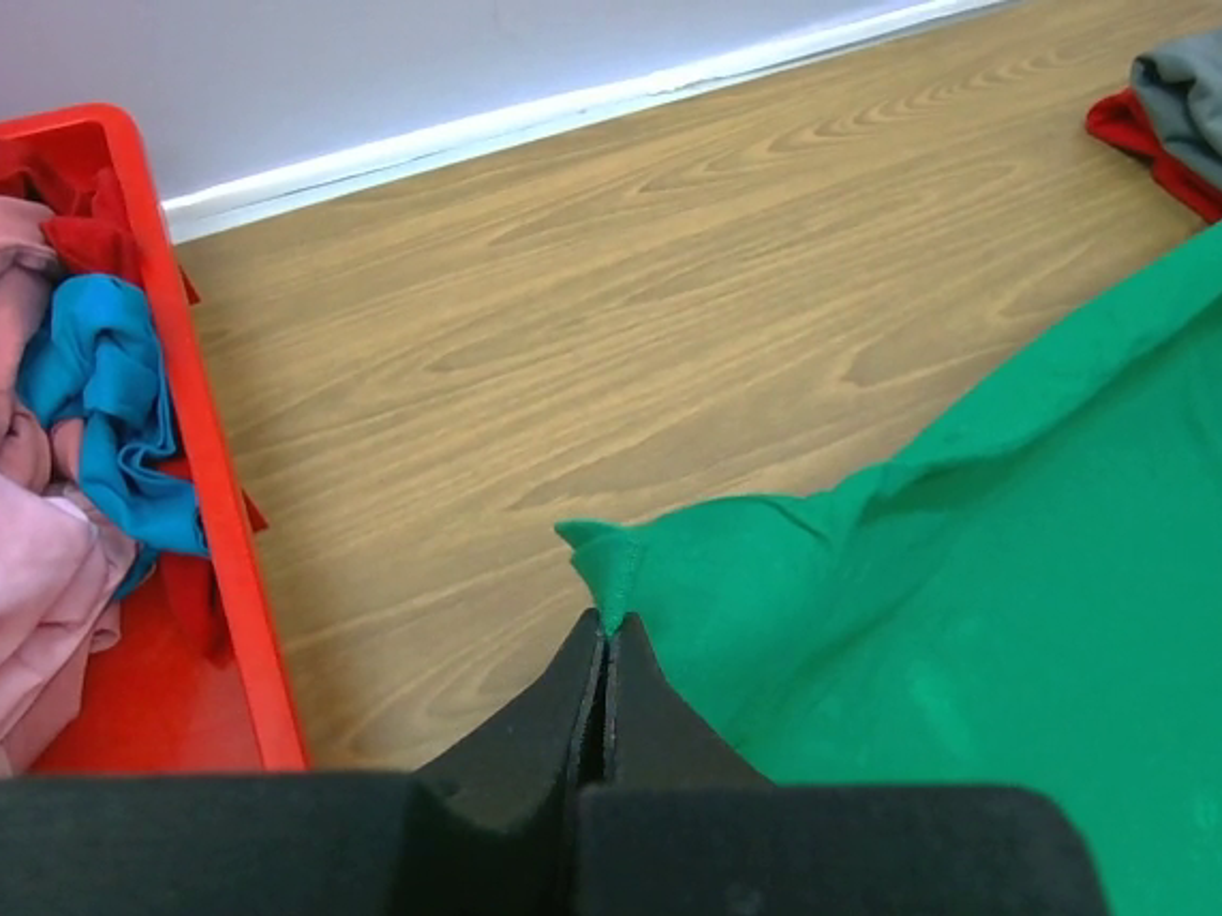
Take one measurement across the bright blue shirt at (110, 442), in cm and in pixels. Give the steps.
Real size ≈ 12.2 cm
Endpoints: (64, 280), (147, 572)
Apparent size = √((147 − 64)² + (572 − 280)²) = 304 px
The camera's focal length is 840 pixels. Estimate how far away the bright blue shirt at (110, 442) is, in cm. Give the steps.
Depth = focal length × real size ÷ apparent size = 840 × 12.2 ÷ 304 = 33.7 cm
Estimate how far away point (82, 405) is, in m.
0.329
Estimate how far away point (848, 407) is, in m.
0.440
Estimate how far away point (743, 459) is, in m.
0.422
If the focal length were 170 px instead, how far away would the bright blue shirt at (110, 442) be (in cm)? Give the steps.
Depth = focal length × real size ÷ apparent size = 170 × 12.2 ÷ 304 = 6.8 cm
